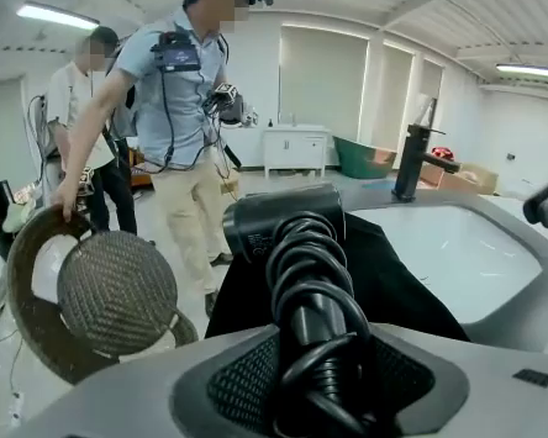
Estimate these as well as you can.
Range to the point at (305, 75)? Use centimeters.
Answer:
approx. 285.5 cm
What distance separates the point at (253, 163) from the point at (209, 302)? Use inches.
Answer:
approx. 111.2 in
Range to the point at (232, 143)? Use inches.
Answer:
approx. 129.9 in
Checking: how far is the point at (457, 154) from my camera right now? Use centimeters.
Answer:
approx. 312.2 cm
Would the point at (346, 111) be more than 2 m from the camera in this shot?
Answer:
yes
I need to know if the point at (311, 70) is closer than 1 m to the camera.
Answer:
no
